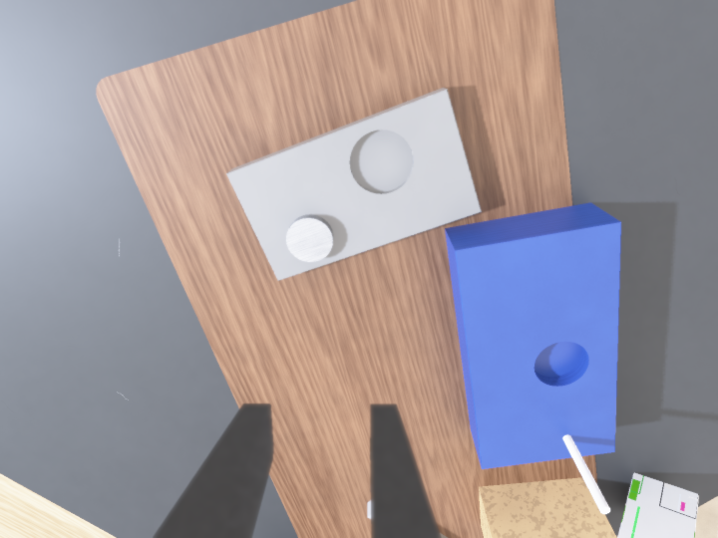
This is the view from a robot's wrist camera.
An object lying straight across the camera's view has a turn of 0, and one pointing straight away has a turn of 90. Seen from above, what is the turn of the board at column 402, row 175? about 20 degrees
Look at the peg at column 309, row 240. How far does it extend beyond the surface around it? about 0.007 metres
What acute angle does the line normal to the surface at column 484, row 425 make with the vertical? about 0 degrees
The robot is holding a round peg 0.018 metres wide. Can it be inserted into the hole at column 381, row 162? yep
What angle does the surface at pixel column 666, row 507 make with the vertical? about 0 degrees
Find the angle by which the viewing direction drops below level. about 66 degrees
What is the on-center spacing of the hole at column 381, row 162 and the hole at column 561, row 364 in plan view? about 0.149 metres
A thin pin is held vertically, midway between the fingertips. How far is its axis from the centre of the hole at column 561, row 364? about 0.144 metres
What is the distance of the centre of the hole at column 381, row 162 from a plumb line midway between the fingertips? about 0.034 metres
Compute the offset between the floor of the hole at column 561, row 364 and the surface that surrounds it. about 0.009 metres
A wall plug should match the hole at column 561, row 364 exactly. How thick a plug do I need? about 0.030 metres
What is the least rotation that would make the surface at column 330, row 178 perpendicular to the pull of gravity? about 0 degrees
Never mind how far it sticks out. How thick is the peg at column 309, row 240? about 0.025 metres
